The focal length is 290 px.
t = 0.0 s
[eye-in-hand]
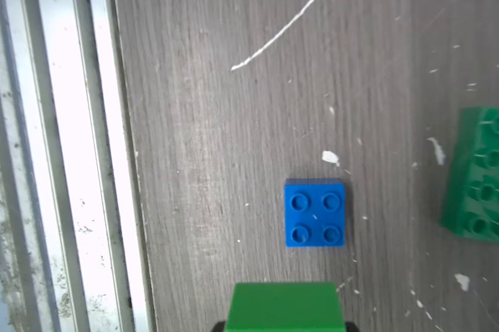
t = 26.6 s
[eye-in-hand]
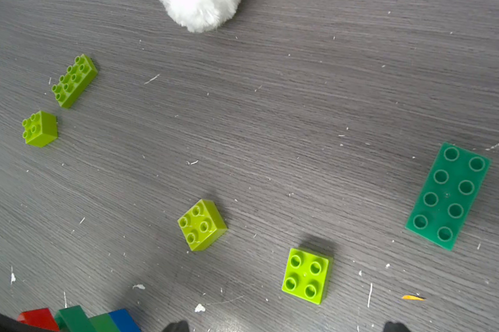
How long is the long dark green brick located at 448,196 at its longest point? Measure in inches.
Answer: 2.5 inches
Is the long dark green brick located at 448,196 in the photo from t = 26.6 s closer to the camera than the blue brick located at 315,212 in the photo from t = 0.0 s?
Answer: no
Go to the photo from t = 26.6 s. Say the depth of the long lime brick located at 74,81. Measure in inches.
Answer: 15.2 inches
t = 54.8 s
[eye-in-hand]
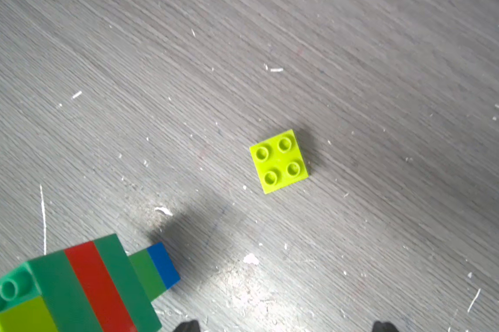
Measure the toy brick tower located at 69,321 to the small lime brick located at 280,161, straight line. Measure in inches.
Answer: 5.2 inches
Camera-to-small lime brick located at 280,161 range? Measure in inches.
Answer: 7.6 inches
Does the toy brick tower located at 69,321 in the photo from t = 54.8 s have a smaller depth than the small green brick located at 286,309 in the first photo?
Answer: no
